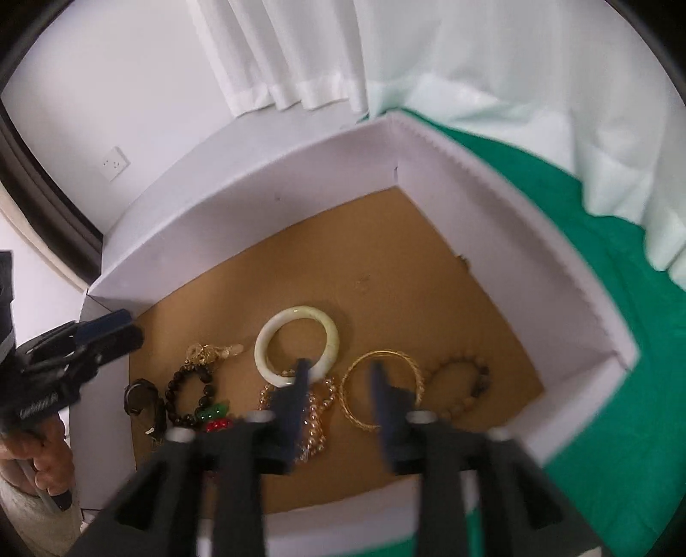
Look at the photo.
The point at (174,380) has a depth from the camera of 239 mm.
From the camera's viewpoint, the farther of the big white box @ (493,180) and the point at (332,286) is the point at (332,286).
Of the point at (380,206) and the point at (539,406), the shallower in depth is the point at (539,406).
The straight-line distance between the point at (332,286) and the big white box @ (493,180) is 176 mm.
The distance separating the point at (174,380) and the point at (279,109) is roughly 739 mm.
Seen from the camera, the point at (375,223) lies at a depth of 288 mm.
